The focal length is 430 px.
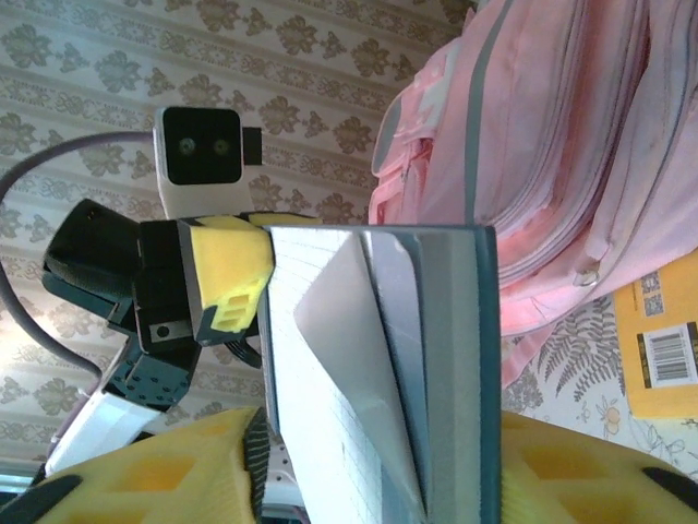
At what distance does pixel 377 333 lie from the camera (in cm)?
7.0

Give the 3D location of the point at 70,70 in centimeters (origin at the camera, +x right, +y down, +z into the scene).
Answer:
(-45.9, -31.1, 68.5)

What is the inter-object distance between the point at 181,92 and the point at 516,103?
617mm

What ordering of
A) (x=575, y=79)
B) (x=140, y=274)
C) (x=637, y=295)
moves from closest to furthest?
(x=140, y=274)
(x=575, y=79)
(x=637, y=295)

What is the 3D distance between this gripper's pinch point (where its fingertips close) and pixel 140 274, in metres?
0.17

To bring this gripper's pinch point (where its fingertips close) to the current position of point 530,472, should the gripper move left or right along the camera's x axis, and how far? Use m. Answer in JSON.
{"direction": "right", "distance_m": 0.026}

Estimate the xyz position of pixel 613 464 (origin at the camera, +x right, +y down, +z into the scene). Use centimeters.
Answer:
(3.9, 3.1, 6.3)

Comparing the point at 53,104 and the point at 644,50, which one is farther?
the point at 53,104

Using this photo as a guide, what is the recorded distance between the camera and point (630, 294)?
0.28 metres

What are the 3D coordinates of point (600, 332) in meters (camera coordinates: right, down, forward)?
(0.189, 0.054, 0.321)

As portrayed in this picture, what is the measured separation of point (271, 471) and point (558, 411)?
299mm

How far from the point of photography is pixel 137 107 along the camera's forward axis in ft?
2.32

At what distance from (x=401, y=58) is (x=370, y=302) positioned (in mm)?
800

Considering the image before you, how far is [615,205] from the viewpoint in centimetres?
23.2

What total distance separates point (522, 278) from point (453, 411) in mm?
248

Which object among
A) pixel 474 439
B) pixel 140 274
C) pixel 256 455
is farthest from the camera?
pixel 140 274

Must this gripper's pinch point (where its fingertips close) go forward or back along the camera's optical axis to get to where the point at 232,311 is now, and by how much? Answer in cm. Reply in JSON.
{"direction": "forward", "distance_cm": 9.0}

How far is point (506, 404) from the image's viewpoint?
415mm

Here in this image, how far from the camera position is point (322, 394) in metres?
0.12

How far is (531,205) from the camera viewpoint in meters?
0.27

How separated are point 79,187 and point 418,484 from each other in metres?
0.81

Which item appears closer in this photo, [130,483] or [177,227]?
[130,483]

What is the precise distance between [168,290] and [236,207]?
0.06 meters

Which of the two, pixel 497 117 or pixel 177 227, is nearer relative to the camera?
pixel 177 227

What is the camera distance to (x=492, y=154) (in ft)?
0.98

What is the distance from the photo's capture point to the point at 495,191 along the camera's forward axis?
290mm

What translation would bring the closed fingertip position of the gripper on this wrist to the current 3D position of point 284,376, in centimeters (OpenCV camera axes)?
(-2.8, 1.0, 7.5)
